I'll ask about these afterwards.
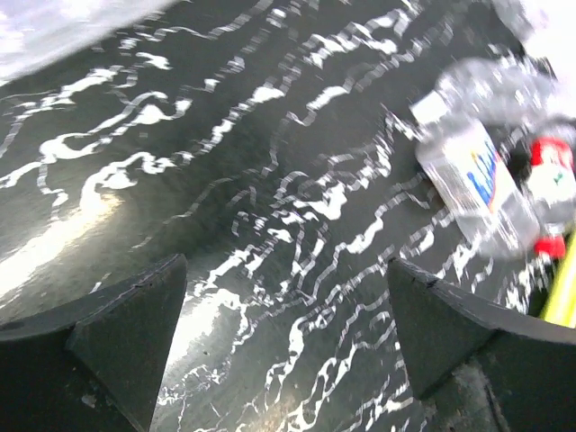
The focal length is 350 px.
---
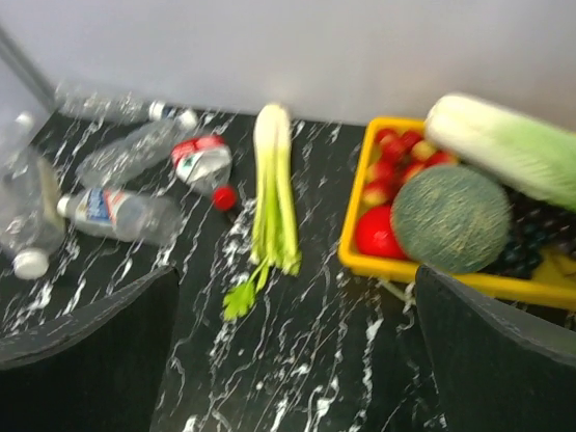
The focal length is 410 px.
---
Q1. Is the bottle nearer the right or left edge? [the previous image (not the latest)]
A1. right

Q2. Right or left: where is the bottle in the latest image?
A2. left

